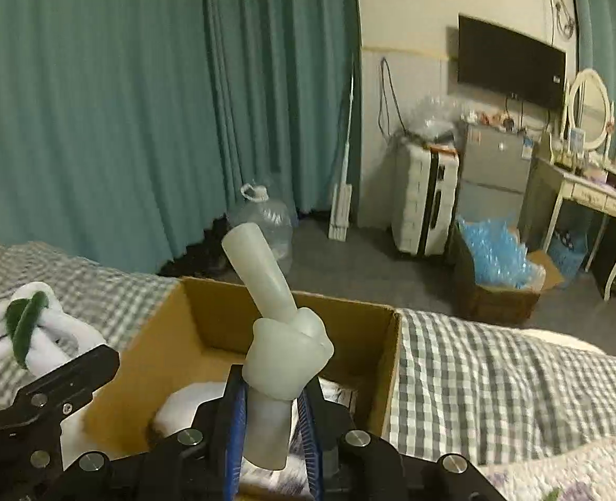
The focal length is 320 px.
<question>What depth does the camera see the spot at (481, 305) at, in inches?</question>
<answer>Seen from the camera, the spot at (481, 305) lies at a depth of 48.9 inches.</answer>
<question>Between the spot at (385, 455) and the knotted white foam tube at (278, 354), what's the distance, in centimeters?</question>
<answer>Taking depth into account, the spot at (385, 455) and the knotted white foam tube at (278, 354) are 4.6 centimeters apart.</answer>
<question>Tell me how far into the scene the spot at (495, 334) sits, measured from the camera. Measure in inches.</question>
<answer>The z-distance from the camera to the spot at (495, 334) is 15.0 inches.</answer>
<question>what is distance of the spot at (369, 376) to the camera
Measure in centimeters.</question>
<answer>In camera coordinates, the spot at (369, 376) has a depth of 30.0 centimeters.</answer>
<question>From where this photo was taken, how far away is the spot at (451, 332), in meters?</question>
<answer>The estimated depth of the spot at (451, 332) from the camera is 0.375 meters.</answer>
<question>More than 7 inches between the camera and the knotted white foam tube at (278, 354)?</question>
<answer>nope</answer>
